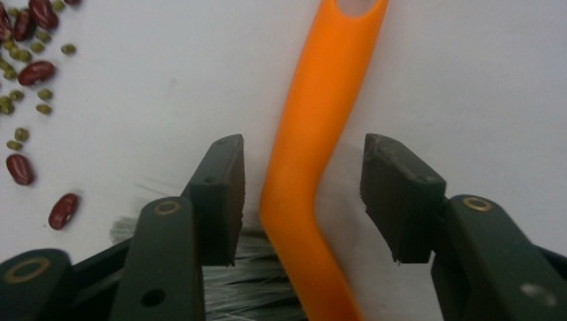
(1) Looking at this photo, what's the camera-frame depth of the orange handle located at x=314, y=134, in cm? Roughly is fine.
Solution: 10 cm.
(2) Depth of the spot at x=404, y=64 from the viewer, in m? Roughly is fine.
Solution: 0.12 m.
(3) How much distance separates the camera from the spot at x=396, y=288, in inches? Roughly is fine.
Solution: 4 in.
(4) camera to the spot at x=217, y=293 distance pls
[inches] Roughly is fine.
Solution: 4 in.
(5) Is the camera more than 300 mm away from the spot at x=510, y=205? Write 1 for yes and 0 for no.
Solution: 0
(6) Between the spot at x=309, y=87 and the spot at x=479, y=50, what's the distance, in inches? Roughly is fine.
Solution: 3 in.
